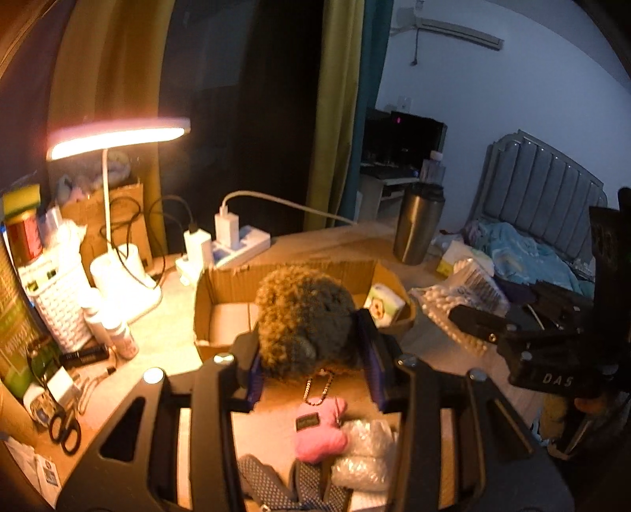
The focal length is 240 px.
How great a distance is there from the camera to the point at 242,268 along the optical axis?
316 mm

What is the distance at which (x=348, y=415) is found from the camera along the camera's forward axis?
0.22m

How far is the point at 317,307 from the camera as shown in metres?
0.10

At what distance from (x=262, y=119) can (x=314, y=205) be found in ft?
1.41

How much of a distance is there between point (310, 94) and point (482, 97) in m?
1.61

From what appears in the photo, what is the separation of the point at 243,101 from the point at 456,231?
2.00 meters

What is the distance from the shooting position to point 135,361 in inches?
8.84

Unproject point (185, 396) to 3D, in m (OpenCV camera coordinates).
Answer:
(-0.042, 0.047, 0.062)

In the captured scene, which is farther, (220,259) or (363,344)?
(220,259)

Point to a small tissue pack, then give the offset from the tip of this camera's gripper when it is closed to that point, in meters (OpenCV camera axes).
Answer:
[385, 305], offset (0.089, 0.028, 0.155)

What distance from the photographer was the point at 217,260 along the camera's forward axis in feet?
1.29

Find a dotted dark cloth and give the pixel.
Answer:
[304,485]

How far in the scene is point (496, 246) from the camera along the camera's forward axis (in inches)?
47.37

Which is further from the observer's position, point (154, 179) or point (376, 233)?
point (376, 233)

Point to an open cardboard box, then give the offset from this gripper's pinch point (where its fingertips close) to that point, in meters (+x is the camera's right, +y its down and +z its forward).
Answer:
(231, 283), offset (-0.114, 0.006, 0.191)

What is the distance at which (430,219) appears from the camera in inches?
16.70

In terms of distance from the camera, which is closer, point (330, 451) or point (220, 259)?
point (330, 451)

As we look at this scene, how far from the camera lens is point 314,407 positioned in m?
0.20

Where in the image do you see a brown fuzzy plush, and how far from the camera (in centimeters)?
(304, 319), 9.3 centimeters

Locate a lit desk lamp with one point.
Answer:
(118,138)

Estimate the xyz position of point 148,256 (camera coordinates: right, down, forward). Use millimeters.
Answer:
(-301, 2, 366)

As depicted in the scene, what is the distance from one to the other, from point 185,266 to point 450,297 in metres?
0.38

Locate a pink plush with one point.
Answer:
(320, 433)
